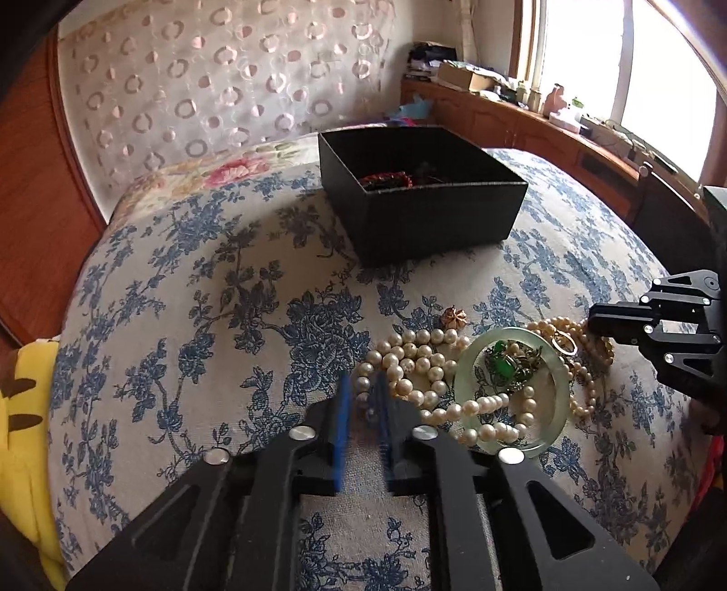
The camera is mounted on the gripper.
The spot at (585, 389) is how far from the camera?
That's 0.127 metres.
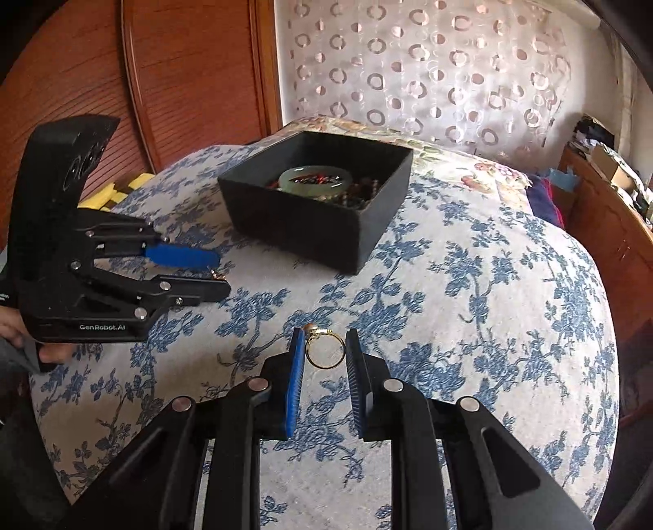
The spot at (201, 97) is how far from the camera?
That's 0.778 metres.
